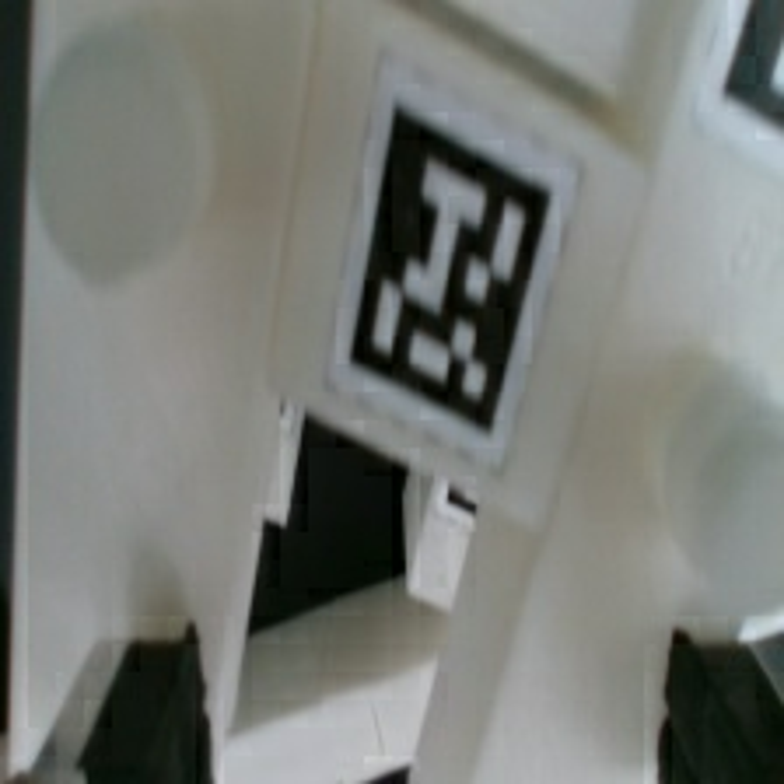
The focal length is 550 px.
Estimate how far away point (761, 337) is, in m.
0.070
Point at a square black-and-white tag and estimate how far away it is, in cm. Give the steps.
Location: (456, 250)
Edge pixels: (355, 240), (549, 289)
Apparent span = sqrt((549 - 355)^2 + (289 - 240)^2) = 200 px
Actual span: about 2.4 cm
Distance = focal length * actual span / apparent span = 550 * 2.4 / 200 = 6.6 cm
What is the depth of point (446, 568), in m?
0.160
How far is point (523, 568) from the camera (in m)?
0.079
